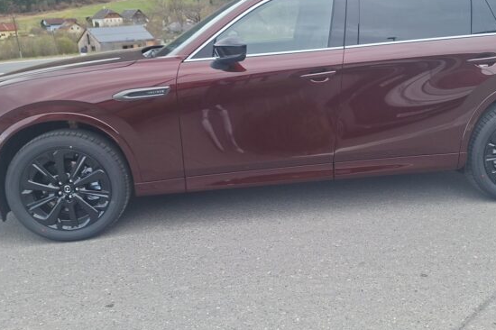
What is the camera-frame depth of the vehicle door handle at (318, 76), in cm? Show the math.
Opposite edges: (300, 78), (336, 73)
Real size across the line of sight ≈ 23.7 cm
Size in the image = sqrt((336 - 300)^2 + (78 - 73)^2) = 36 px
Focal length ≈ 480 px
Distance from the camera = focal length * real size / size in the image = 480 * 23.7 / 36 = 316.0 cm
